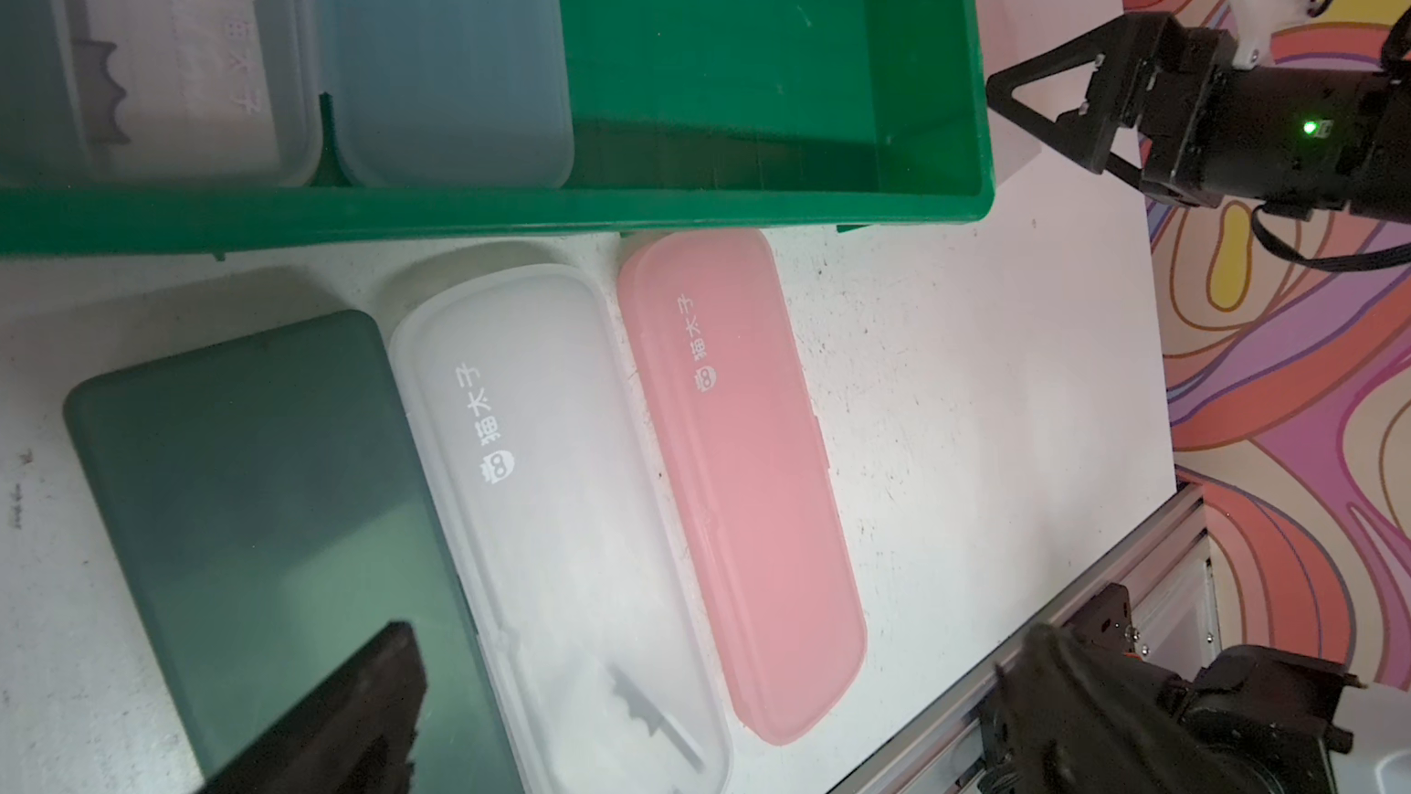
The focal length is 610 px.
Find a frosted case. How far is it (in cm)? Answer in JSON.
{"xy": [507, 369], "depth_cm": 20.7}
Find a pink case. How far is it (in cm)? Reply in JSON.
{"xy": [702, 296], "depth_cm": 25.5}
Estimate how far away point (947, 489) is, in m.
0.372
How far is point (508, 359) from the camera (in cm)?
20.8
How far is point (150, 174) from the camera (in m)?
0.152
